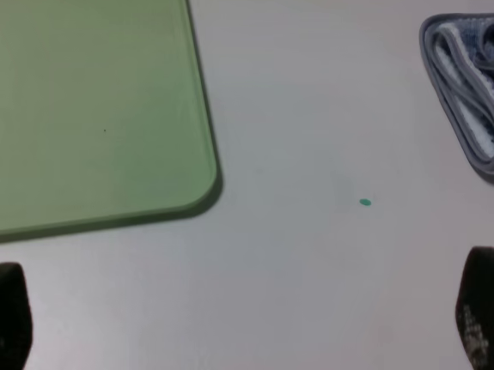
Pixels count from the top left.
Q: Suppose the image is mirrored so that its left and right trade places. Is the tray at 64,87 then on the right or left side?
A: right
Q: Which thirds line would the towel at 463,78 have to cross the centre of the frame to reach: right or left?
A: left
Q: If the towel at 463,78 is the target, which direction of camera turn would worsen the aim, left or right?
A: left
